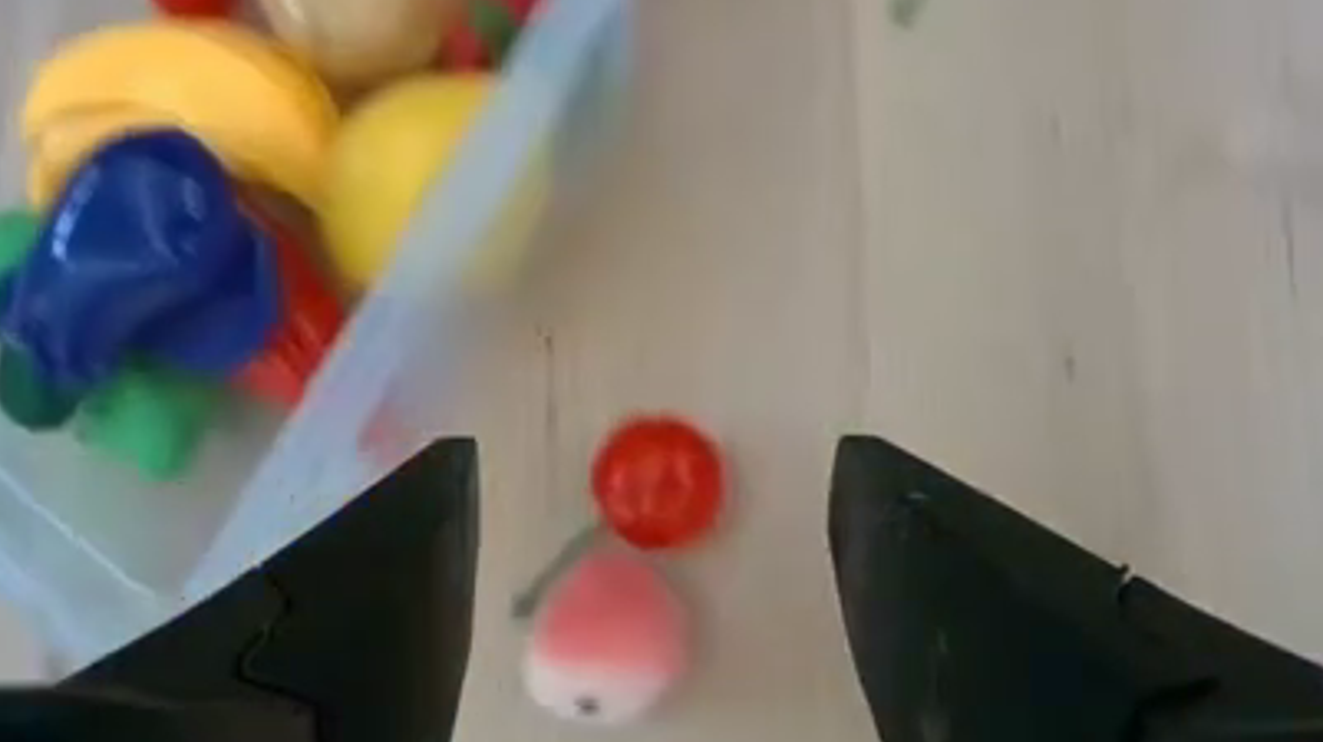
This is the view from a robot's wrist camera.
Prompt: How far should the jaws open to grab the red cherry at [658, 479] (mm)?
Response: Something like 25mm.

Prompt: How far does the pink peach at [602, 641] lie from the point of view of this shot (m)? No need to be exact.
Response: I'd say 0.19m.

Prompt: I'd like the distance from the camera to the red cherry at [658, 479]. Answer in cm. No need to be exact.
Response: Maybe 20cm.

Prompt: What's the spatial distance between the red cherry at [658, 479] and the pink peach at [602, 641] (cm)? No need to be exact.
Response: Looks like 3cm.

